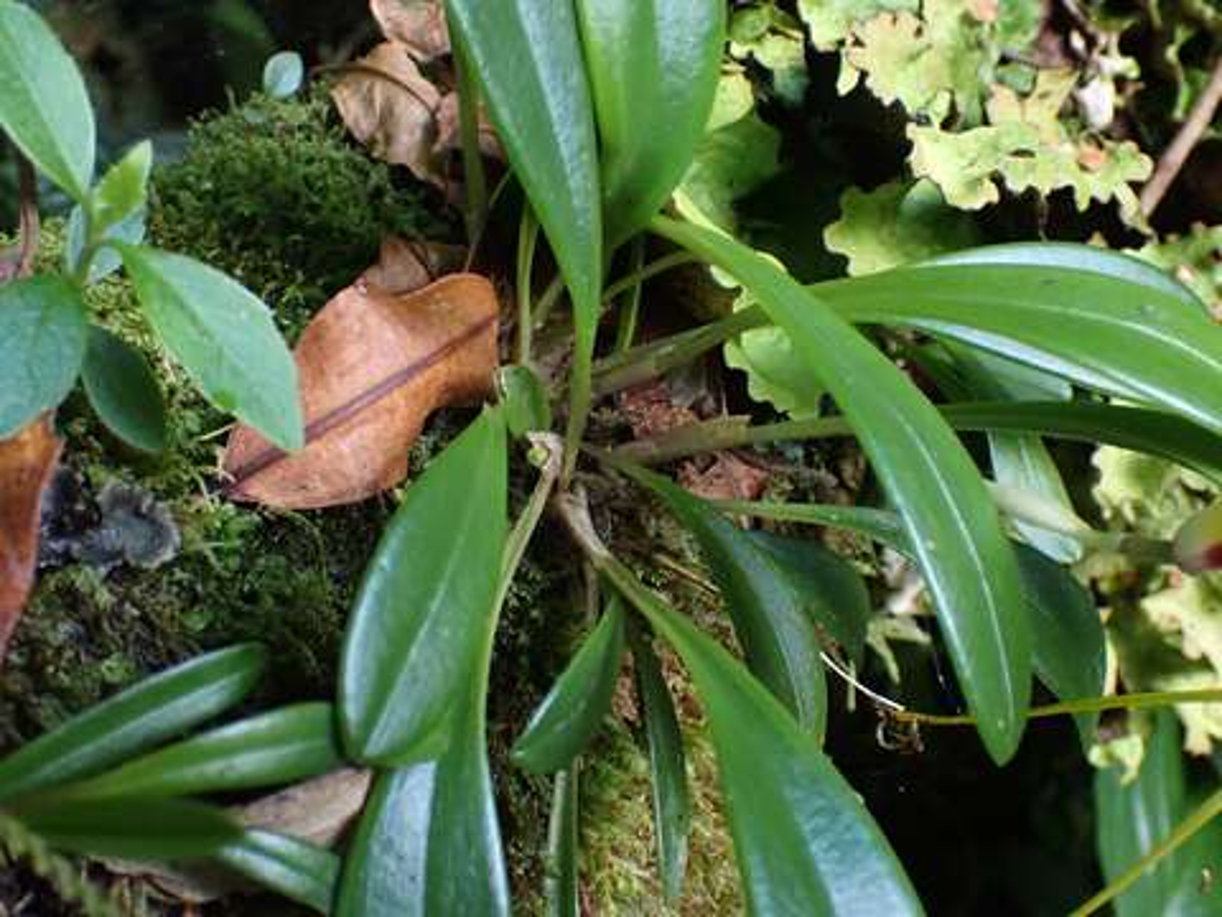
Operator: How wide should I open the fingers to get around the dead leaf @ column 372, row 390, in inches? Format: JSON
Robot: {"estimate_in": 1.1}
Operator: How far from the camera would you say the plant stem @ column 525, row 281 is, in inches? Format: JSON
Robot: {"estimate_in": 16.7}
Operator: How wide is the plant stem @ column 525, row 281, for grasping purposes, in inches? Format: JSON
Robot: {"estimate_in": 0.1}
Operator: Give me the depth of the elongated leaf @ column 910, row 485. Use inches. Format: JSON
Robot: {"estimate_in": 14.0}
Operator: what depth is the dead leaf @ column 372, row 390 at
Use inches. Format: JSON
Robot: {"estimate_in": 15.4}
